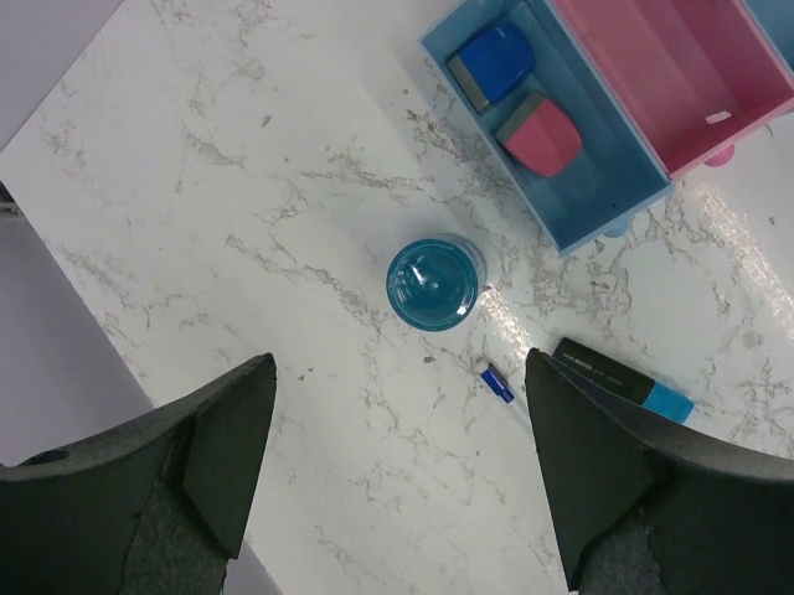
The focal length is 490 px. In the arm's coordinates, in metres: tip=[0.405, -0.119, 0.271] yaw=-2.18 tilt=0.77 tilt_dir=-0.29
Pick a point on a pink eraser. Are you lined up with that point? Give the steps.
Pink eraser: at (542, 136)
Going straight down, the gripper lands at: (496, 275)
Offset right in the image ≈ 0.034 m
Offset up in the image ≈ 0.101 m
Image right, in the arm's axes = (cos(yaw), sin(yaw)) = (cos(-2.18), sin(-2.18)) = (-0.572, -0.820)
Image up, in the arm's axes = (-sin(yaw), cos(yaw)) = (0.820, -0.572)
Move = offset right * image right + offset up * image up = 0.034 * (-0.572, -0.820) + 0.101 * (0.820, -0.572) = (0.063, -0.086) m
Goal = tip + move = (0.405, -0.119) + (0.063, -0.086) = (0.468, -0.205) m
Distance to move = sqrt(0.063^2 + (-0.086)^2) = 0.107 m
Lined up (within 0.02 m)? 0.107 >= 0.02, so no
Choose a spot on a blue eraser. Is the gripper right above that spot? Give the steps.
Blue eraser: at (493, 65)
Going straight down, the gripper lands at: (496, 275)
Offset right in the image ≈ -0.001 m
Offset up in the image ≈ 0.152 m
Image right, in the arm's axes = (cos(yaw), sin(yaw)) = (cos(-2.18), sin(-2.18)) = (-0.572, -0.820)
Image up, in the arm's axes = (-sin(yaw), cos(yaw)) = (0.820, -0.572)
Move = offset right * image right + offset up * image up = -0.001 * (-0.572, -0.820) + 0.152 * (0.820, -0.572) = (0.125, -0.086) m
Goal = tip + move = (0.405, -0.119) + (0.125, -0.086) = (0.530, -0.205) m
Distance to move = sqrt(0.125^2 + (-0.086)^2) = 0.152 m
Lined up (within 0.02 m)? 0.152 >= 0.02, so no
